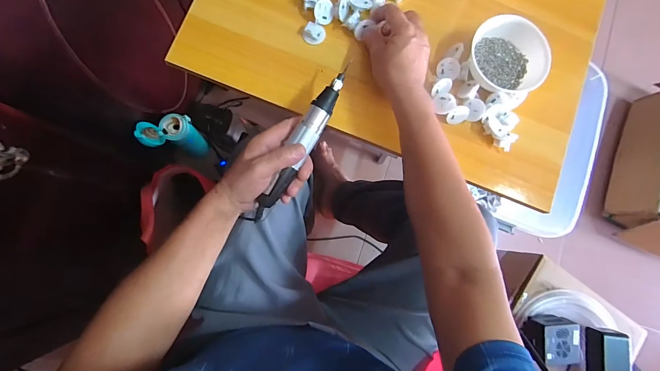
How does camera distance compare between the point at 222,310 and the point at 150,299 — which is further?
the point at 222,310

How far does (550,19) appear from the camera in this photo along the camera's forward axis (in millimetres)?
521

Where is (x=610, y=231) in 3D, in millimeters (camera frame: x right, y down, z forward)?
(794, 131, 926)

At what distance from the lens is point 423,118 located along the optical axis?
0.391 meters

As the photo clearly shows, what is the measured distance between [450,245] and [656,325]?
44.99 inches

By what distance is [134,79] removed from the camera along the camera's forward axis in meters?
0.649

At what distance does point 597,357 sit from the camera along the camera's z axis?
59.6cm

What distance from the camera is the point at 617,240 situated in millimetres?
916

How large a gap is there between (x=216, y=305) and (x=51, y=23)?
0.433m

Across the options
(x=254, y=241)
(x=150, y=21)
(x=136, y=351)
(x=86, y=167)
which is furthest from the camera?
(x=150, y=21)

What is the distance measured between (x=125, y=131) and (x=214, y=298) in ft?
1.388

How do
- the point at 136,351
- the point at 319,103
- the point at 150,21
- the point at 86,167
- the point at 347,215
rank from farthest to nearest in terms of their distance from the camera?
the point at 347,215 → the point at 150,21 → the point at 86,167 → the point at 319,103 → the point at 136,351

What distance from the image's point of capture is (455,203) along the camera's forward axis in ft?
1.202

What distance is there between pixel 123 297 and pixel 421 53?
0.451 meters

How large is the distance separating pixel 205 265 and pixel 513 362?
33.6cm

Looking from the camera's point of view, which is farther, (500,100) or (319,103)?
(500,100)

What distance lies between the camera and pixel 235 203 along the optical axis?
40.4cm

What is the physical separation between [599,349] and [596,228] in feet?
1.640

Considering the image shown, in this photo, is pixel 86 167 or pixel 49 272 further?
pixel 86 167

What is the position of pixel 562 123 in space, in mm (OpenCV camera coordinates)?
(361, -96, 510)

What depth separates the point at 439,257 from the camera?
362 mm

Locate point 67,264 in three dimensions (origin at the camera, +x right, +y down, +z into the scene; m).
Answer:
(-0.425, 0.127, 0.534)

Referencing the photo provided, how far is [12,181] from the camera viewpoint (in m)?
0.401
